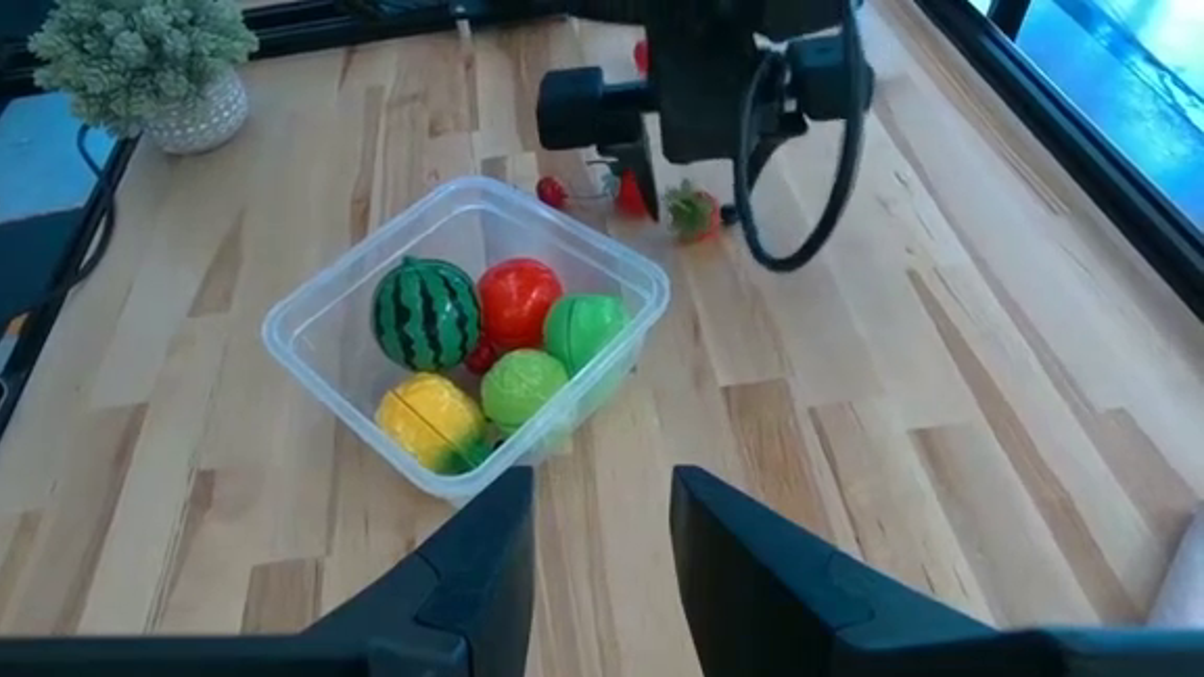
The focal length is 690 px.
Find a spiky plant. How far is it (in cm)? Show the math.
Location: (147, 59)
Edge pixels: (38, 67), (235, 67)
Apparent span = 235 - 38 = 197 px
True span ≈ 15.1 cm
Distance from the camera = focal length × true span / apparent span = 690 × 15.1 / 197 = 52.9 cm
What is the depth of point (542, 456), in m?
0.375
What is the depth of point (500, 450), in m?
0.317
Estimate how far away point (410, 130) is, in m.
0.606
